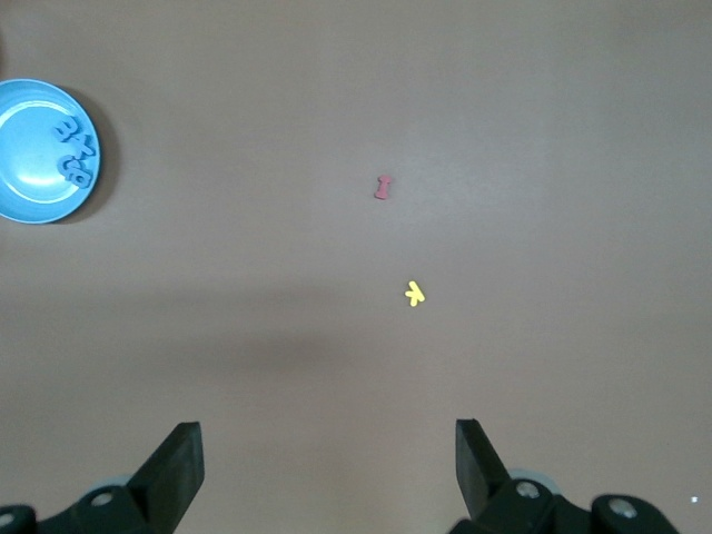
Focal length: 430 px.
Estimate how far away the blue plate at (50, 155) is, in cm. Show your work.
Actual size ≈ 18.8 cm
Edge pixels: (50, 85), (50, 221)
Size in pixels = 221 - 85 = 136 px
Depth = focal length · actual size / size in pixels = 430 · 18.8 / 136 = 59.4 cm
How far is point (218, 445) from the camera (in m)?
0.662
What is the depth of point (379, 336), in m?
0.639
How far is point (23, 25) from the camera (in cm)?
60.0
